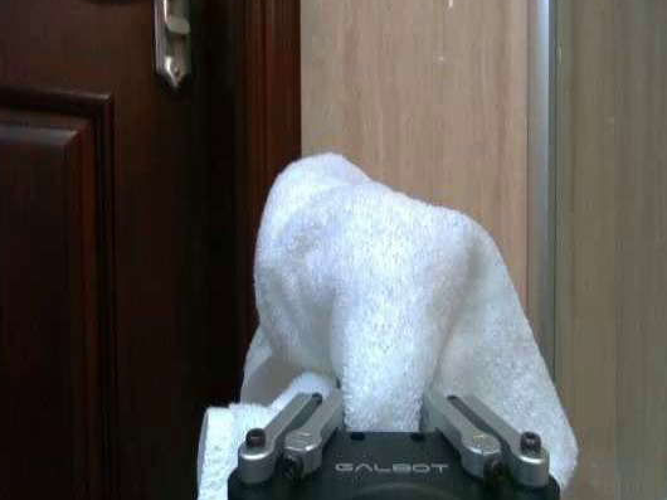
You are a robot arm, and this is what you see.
From the camera, how far is the towel seen at 385,301 in inches? Answer in a sentence.

Looking through the camera, the towel seen at 385,301 is about 7.2 in away.

How far is pixel 413,393 from me, looking through this camera in inches? Tell me briefly.

The range from the camera to pixel 413,393 is 6.9 in.

Depth estimate for pixel 637,431, please. (Unit: inches) Tell me briefly.

The camera depth at pixel 637,431 is 25.1 in.

Which is the closer of the two, pixel 339,360 or pixel 301,409? Answer in a sentence.

Of pixel 301,409 and pixel 339,360, the one nearer the lens is pixel 301,409.

Give the depth of pixel 144,373 relative to the camera. (Unit: inches) Tell me briefly.

The image puts pixel 144,373 at a depth of 21.1 in.

Let me know the depth of pixel 271,64. (Unit: inches) Tell me briefly.

Along the camera's viewing axis, pixel 271,64 is 19.2 in out.

Quick one: depth of pixel 154,460 in inches? Answer in a sentence.

From the viewpoint of this photo, pixel 154,460 is 21.3 in away.

